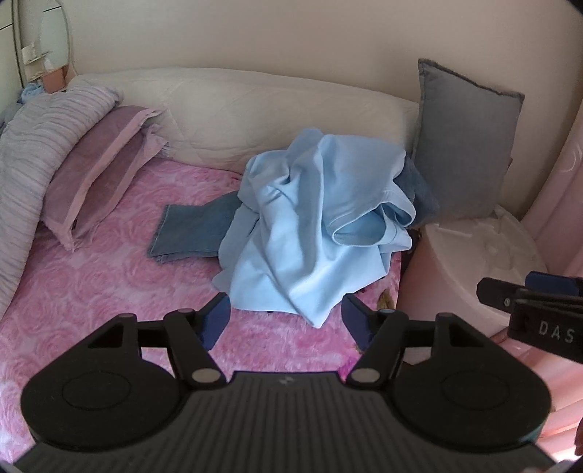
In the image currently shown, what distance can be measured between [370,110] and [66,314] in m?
0.85

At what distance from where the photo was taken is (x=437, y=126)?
51.0cm

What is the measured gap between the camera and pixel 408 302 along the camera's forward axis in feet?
2.62

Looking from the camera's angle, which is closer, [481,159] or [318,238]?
[318,238]

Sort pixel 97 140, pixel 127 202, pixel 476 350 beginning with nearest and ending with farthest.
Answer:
pixel 476 350 < pixel 97 140 < pixel 127 202

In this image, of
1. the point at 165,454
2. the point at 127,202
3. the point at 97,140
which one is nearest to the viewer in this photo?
the point at 165,454

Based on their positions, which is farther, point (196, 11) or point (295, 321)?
point (196, 11)

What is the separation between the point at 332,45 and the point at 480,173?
0.54m

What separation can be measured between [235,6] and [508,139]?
0.88 meters

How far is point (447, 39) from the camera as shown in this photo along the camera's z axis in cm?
50.5

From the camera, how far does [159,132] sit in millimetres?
722

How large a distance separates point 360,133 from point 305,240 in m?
0.34

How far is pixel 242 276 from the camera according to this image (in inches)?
18.34

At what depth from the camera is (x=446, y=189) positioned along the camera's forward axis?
0.59 meters

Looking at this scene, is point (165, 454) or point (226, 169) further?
point (226, 169)

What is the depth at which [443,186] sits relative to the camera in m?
0.59

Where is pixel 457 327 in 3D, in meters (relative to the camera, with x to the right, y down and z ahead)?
(0.061, 0.032, 0.081)

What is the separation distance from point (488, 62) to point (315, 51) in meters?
0.52

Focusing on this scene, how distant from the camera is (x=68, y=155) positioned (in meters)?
0.51

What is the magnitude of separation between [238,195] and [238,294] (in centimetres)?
22.8

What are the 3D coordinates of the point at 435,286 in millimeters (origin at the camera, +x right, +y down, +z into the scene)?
(378, 122, 617)

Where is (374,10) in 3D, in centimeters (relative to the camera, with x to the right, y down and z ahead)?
(23.7, -61.9, 52.0)

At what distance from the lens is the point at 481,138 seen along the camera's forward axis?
520mm
